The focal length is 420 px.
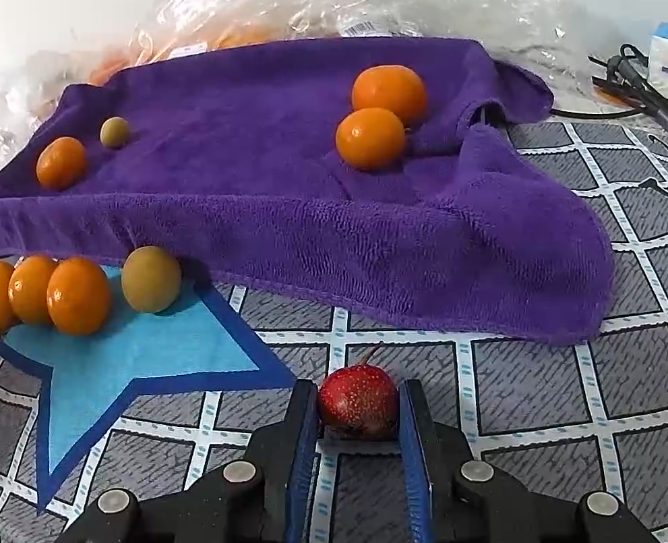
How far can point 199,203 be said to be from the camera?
14.8cm

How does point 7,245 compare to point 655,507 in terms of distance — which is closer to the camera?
point 655,507

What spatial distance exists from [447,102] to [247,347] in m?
0.184

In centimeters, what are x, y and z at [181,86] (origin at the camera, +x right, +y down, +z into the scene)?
(-13.4, -16.1, 31.9)

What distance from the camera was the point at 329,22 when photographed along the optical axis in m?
0.301

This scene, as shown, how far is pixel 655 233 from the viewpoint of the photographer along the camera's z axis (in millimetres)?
144

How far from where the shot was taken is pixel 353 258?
13.5 cm

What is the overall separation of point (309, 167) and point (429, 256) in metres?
0.101

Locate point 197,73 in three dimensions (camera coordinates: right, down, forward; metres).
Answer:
(-0.119, -0.170, 0.315)

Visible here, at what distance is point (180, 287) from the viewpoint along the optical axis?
0.171m

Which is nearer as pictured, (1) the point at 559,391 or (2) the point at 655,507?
(2) the point at 655,507

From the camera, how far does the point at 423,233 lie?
0.124 metres

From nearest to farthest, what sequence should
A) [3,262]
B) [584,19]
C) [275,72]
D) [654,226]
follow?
[654,226] < [3,262] < [275,72] < [584,19]

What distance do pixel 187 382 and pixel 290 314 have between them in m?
0.046

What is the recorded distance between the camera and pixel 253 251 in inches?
5.95

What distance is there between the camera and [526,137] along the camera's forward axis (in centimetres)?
21.3

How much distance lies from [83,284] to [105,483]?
8.1cm

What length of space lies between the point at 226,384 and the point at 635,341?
145mm

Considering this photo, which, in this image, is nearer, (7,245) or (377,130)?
(377,130)

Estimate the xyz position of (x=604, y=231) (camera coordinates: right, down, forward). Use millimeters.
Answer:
(91, -14, 119)

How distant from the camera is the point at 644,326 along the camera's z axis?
119 millimetres

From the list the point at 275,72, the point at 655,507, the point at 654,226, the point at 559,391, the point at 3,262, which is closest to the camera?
the point at 655,507

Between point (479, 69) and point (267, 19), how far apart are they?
24.2 centimetres
